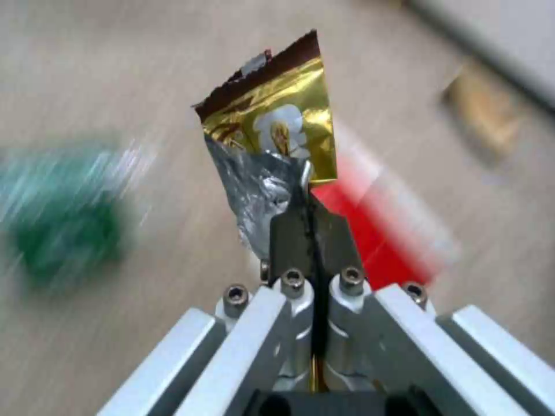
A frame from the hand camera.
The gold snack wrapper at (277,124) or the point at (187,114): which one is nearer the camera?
the gold snack wrapper at (277,124)

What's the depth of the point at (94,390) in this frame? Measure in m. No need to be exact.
roughly 0.15 m

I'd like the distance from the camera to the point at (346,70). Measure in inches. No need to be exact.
roughly 19 in

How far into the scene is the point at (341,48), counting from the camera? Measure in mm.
roughly 537 mm

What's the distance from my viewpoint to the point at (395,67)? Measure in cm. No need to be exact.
roughly 58 cm

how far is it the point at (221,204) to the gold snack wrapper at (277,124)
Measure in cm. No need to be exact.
roughly 13 cm

